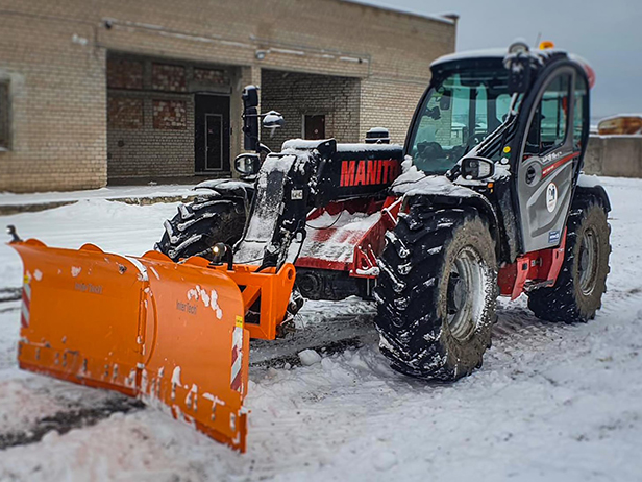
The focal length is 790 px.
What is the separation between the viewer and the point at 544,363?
214 inches

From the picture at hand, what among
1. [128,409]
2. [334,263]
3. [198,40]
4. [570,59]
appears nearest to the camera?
[128,409]

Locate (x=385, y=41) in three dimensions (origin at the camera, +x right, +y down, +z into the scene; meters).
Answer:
(1.48, -4.61, 18.13)

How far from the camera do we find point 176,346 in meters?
4.28

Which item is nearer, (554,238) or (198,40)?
(554,238)

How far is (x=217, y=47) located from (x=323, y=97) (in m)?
3.18

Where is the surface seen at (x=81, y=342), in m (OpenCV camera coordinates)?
(-1.40, 0.60, 4.60)

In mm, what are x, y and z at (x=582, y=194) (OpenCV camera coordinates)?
(2272, -404, 6835)

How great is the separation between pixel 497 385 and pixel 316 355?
124 cm

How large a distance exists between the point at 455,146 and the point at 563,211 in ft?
3.77

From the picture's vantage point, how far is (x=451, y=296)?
5013mm

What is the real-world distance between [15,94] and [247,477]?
11213mm

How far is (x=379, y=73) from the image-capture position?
17517mm

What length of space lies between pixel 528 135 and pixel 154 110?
50.1 ft

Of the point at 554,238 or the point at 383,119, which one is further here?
the point at 383,119

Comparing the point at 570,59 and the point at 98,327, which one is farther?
the point at 570,59

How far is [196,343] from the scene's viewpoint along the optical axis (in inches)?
164

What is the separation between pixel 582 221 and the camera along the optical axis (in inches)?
261

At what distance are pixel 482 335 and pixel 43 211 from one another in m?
8.00

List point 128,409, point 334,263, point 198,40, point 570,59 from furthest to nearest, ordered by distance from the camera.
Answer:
point 198,40
point 570,59
point 334,263
point 128,409

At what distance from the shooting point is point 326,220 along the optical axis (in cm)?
553

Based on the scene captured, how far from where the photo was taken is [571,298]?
6.53 meters

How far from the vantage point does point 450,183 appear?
17.2 feet
